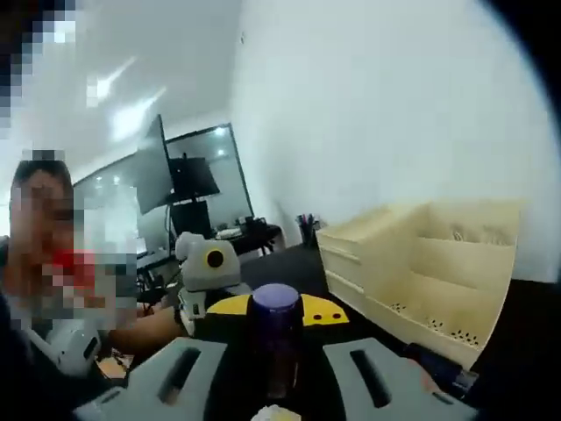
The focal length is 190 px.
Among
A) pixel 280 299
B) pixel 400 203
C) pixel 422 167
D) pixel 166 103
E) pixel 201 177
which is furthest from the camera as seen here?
pixel 166 103

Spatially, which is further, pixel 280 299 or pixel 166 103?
pixel 166 103

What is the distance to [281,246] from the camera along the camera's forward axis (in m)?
1.577

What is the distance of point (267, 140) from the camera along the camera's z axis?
122.5 centimetres

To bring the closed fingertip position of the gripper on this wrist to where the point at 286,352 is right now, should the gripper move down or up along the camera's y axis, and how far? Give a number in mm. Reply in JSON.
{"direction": "down", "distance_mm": 24}

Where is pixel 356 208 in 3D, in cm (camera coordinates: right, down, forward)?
(25.0, -0.6, 56.3)

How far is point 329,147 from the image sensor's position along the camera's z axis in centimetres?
60.7

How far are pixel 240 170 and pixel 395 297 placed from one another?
8.697 ft

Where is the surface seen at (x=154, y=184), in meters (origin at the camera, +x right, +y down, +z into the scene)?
(-0.593, -0.122, 0.740)

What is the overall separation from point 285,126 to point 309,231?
54.6cm

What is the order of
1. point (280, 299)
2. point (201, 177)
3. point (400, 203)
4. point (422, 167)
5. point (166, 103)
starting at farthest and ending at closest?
point (166, 103), point (201, 177), point (400, 203), point (422, 167), point (280, 299)

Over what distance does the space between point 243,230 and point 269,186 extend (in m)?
0.433

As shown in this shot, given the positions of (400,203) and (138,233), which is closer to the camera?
(400,203)

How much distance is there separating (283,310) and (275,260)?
0.638 metres

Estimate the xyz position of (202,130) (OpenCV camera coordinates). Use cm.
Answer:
(-118.4, -123.6, 250.8)

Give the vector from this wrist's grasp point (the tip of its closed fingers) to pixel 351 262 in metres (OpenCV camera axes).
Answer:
(0.104, 0.027, 0.141)

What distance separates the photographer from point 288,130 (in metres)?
0.869

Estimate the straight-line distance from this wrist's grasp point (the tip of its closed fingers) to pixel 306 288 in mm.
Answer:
332

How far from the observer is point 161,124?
603 millimetres

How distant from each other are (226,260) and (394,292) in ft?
0.931

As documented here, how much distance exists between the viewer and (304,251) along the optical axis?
2.367 feet

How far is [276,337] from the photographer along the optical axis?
8.3 cm

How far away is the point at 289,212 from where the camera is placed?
121.7 centimetres

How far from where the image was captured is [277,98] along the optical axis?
86.8 centimetres

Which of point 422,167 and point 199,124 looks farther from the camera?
point 199,124

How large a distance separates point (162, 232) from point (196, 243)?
2.707 meters

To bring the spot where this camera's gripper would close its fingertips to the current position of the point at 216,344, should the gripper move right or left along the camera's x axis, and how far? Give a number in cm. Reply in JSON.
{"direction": "left", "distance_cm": 3.5}
